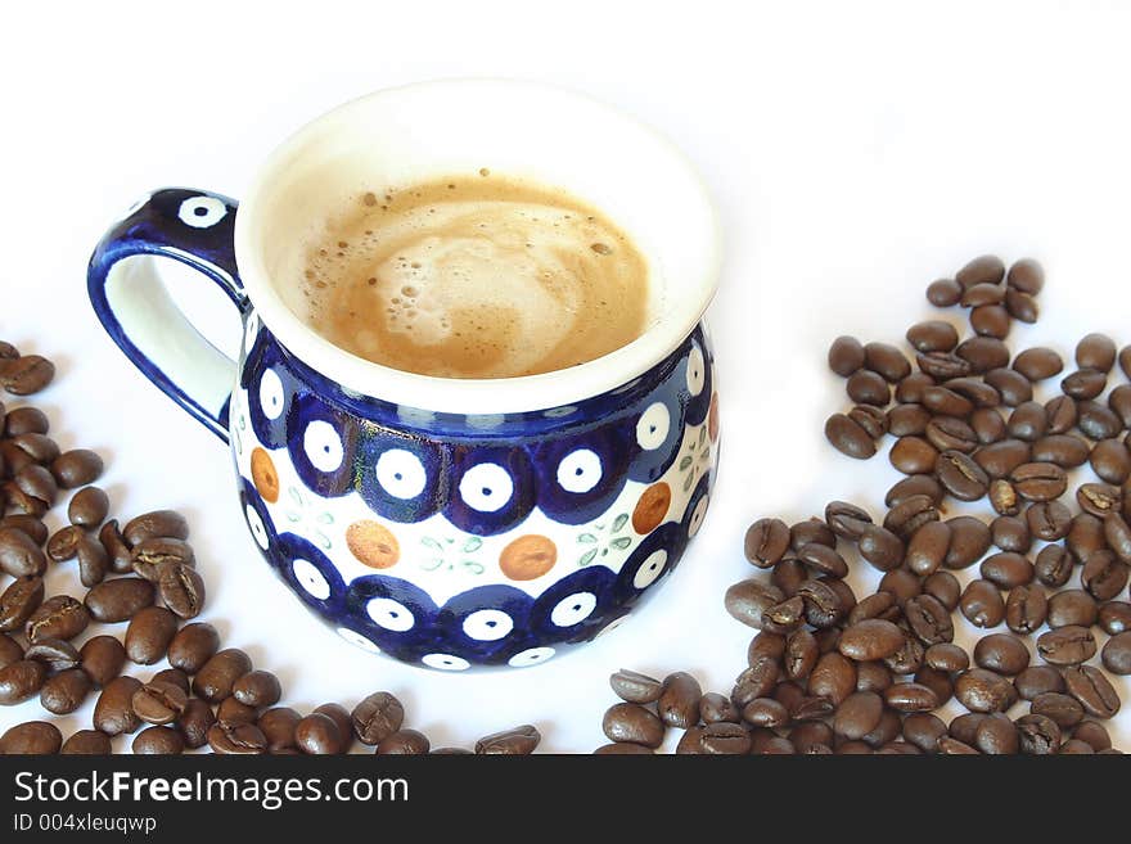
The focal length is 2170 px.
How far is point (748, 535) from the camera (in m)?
0.437
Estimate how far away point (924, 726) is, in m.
0.409
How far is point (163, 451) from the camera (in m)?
0.458
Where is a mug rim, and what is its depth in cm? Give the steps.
Location: (471, 389)
Opposite edges: (243, 281), (706, 308)
Apparent size = sqrt((706 - 243)^2 + (308 - 281)^2) = 464 px
Real size: about 7.5 cm
Depth = focal length * real size / apparent size = 2170 * 7.5 / 464 = 35.1 cm
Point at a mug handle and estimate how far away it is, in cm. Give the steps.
Location: (153, 306)
Opposite edges: (156, 193), (225, 442)
Apparent size = sqrt((225 - 156)^2 + (442 - 193)^2) = 258 px
Real size: about 4.8 cm
Depth = focal length * real size / apparent size = 2170 * 4.8 / 258 = 40.4 cm
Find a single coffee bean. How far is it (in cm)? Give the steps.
Location: (118, 599)
Opposite edges: (86, 608), (153, 590)
Apparent size = sqrt((153 - 86)^2 + (608 - 590)^2) = 69 px
Real size: about 1.3 cm
Depth = focal length * real size / apparent size = 2170 * 1.3 / 69 = 40.9 cm
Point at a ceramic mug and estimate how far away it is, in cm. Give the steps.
Location: (442, 450)
Opposite edges: (154, 193), (668, 573)
Apparent size = sqrt((668 - 154)^2 + (573 - 193)^2) = 639 px
Real size: about 11.1 cm
Depth = focal length * real size / apparent size = 2170 * 11.1 / 639 = 37.7 cm
